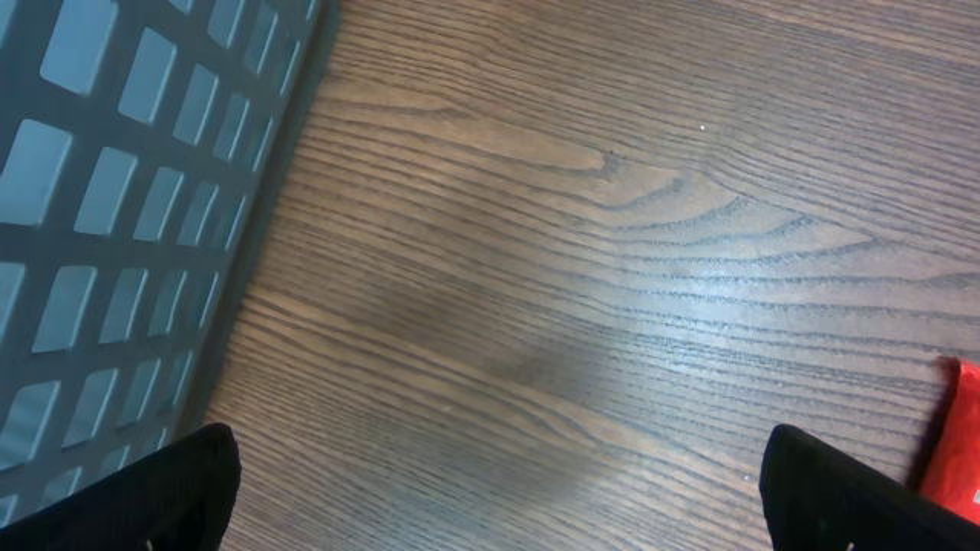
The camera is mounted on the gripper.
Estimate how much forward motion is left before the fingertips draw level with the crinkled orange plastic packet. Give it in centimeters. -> 7.9 cm
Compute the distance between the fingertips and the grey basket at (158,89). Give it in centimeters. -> 14.3 cm
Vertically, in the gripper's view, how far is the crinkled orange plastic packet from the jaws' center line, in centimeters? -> down: 9.8 cm
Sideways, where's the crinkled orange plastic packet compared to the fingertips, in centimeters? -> right: 19.5 cm
